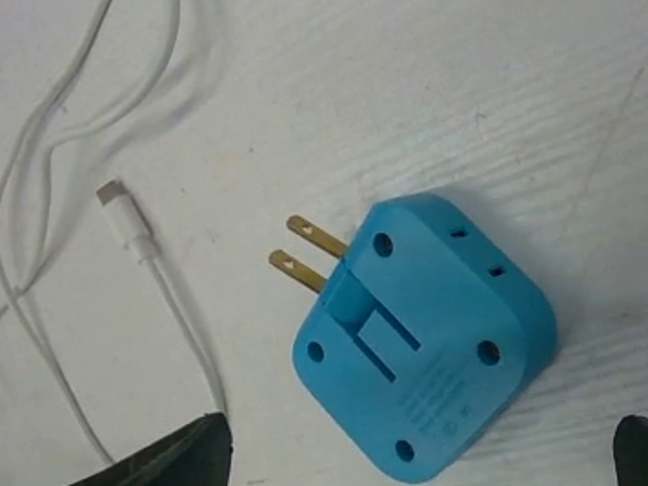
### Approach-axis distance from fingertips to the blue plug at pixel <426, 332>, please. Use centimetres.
2.9cm

